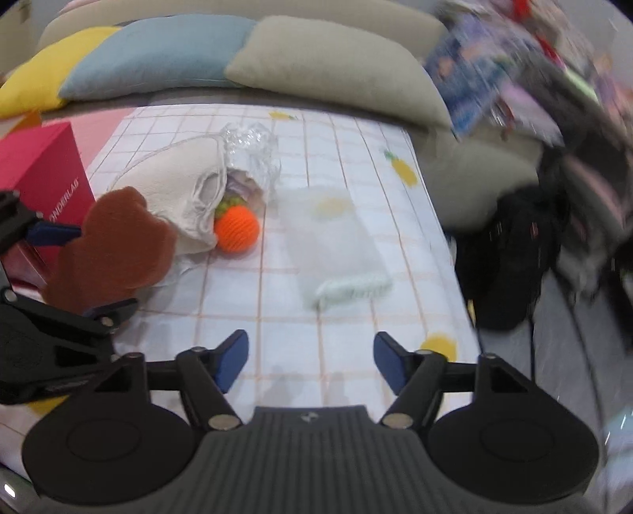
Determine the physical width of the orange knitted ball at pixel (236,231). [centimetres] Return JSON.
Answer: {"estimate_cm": 3.9}
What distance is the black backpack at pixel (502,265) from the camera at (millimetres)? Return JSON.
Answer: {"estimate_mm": 595}
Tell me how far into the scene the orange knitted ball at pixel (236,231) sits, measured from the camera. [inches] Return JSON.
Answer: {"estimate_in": 9.6}
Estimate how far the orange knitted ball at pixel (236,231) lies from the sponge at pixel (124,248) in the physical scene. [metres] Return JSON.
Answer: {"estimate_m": 0.097}
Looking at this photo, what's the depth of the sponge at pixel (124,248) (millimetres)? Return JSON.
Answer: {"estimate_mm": 171}
